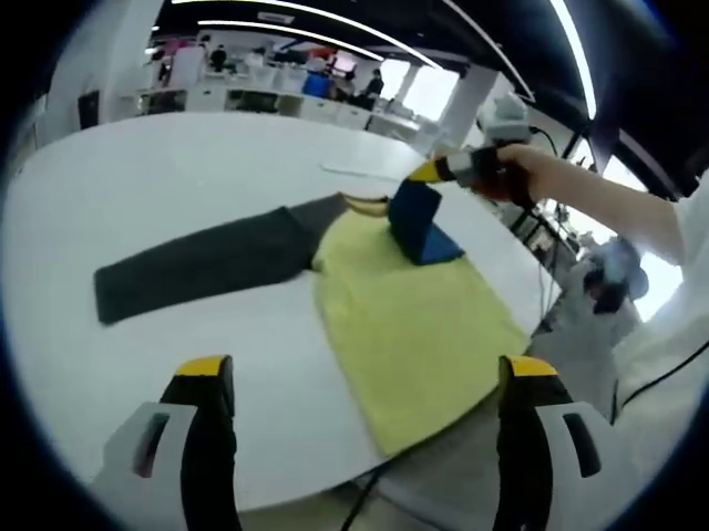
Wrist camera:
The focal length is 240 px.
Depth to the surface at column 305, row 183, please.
0.479m
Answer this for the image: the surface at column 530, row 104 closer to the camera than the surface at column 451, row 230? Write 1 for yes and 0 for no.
0
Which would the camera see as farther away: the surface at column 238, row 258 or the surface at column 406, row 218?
the surface at column 406, row 218
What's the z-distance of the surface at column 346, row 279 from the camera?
0.314m
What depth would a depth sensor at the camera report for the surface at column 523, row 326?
0.392m
